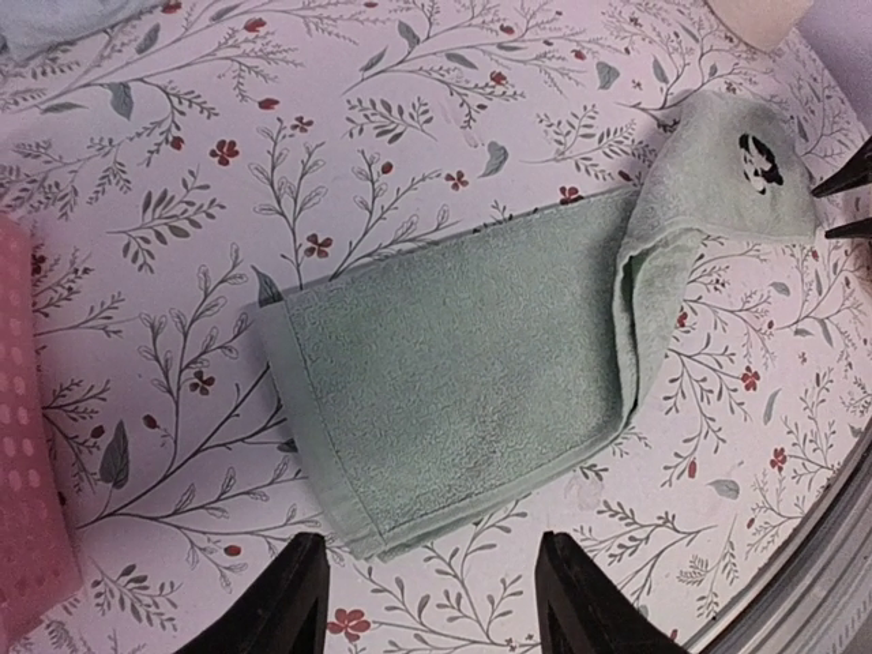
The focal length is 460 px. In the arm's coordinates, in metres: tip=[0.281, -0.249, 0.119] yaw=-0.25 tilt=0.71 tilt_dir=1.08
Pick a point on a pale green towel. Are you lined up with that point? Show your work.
Pale green towel: at (455, 374)
Where the gripper would land if it went straight down: (385, 493)
Gap right in the picture ≈ 0.033 m
Gap up in the picture ≈ 0.056 m
Picture right, in the arm's axes = (cos(yaw), sin(yaw)) = (cos(-0.25), sin(-0.25)) = (0.969, -0.247)
Picture up, in the arm's axes = (-sin(yaw), cos(yaw)) = (0.247, 0.969)
Move = gap right · picture right + gap up · picture up = 0.033 · (0.969, -0.247) + 0.056 · (0.247, 0.969) = (0.046, 0.046) m
Goal = tip + move = (0.281, -0.249) + (0.046, 0.046) = (0.327, -0.203) m
Distance to move = √(0.046² + 0.046²) = 0.065 m
Lined up (within 0.02 m)? 0.065 ≥ 0.02, so no
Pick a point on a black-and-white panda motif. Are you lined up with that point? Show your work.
Black-and-white panda motif: at (758, 160)
Where the gripper would land if it went straight down: (385, 493)
Gap right in the picture ≈ 0.286 m
Gap up in the picture ≈ 0.222 m
Picture right, in the arm's axes = (cos(yaw), sin(yaw)) = (cos(-0.25), sin(-0.25)) = (0.969, -0.247)
Picture up, in the arm's axes = (-sin(yaw), cos(yaw)) = (0.247, 0.969)
Move = gap right · picture right + gap up · picture up = 0.286 · (0.969, -0.247) + 0.222 · (0.247, 0.969) = (0.332, 0.144) m
Goal = tip + move = (0.281, -0.249) + (0.332, 0.144) = (0.613, -0.105) m
Distance to move = √(0.332² + 0.144²) = 0.362 m
Lined up (within 0.02 m)? 0.362 ≥ 0.02, so no
